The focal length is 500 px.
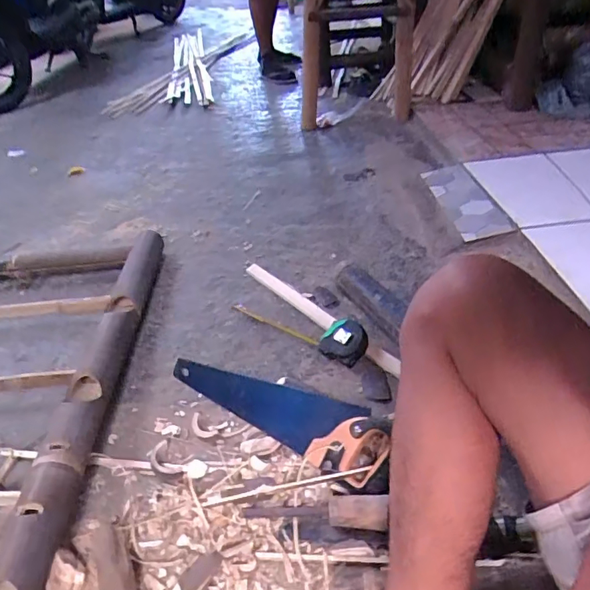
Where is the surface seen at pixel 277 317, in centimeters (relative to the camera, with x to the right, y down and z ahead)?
(-3.5, 4.6, 102.7)

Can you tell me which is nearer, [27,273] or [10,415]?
[10,415]

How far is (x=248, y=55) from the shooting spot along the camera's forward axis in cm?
242.0

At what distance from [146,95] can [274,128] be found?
49.2 centimetres

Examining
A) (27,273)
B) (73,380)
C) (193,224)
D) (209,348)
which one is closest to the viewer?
(73,380)

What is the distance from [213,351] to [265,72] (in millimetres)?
1821

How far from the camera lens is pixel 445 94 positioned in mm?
2300

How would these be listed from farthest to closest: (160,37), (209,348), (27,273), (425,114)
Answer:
(160,37)
(425,114)
(27,273)
(209,348)

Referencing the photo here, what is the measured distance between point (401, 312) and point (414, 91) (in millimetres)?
1615

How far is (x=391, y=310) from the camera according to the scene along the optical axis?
91.2 centimetres

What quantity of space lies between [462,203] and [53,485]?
1123 millimetres

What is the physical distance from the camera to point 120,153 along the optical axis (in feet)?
5.275

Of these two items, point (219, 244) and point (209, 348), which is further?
point (219, 244)

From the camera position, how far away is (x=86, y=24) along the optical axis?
1856 millimetres

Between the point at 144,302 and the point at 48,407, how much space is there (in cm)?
30.0

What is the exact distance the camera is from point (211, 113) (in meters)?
1.942

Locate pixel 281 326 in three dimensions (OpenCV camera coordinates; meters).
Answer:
(-0.027, 0.064, 0.993)

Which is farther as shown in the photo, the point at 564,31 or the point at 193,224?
the point at 564,31

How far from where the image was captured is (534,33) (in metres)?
1.941

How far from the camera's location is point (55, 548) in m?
0.616

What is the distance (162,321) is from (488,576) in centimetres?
75.8

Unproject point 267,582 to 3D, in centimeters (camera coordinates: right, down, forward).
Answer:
(-3.4, 35.9, 61.9)

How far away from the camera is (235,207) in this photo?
143.9cm
